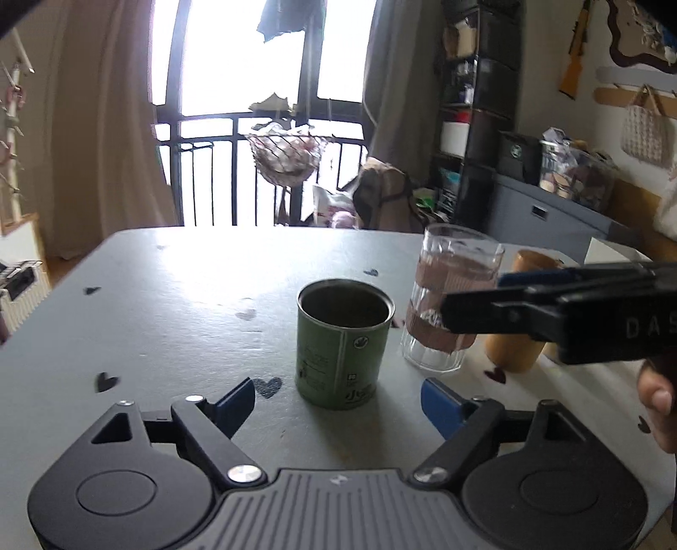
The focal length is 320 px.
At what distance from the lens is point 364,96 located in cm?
150.0

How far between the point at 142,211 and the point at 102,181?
350 mm

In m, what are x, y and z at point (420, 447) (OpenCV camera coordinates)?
(0.063, 0.105, 0.217)

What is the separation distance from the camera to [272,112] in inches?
63.56

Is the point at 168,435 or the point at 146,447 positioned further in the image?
the point at 168,435

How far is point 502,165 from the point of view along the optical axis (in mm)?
1199

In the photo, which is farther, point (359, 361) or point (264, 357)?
point (264, 357)

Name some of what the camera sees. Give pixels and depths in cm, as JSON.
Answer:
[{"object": "table", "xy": [169, 322], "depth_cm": 31.4}]

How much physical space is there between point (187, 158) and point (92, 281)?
5.541 ft

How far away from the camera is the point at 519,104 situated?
3.672 feet

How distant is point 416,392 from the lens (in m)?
0.269

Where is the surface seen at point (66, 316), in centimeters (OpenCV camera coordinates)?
(-34.2, 1.0, 29.1)

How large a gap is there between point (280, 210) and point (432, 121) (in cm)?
109.4

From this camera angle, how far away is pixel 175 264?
43.6 centimetres

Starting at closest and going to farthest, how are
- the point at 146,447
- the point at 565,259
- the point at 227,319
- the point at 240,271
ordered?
1. the point at 146,447
2. the point at 227,319
3. the point at 240,271
4. the point at 565,259

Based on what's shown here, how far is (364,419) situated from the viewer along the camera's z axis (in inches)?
9.42

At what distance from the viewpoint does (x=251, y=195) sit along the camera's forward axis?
1878mm

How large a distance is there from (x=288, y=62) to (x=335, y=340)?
79.22 inches
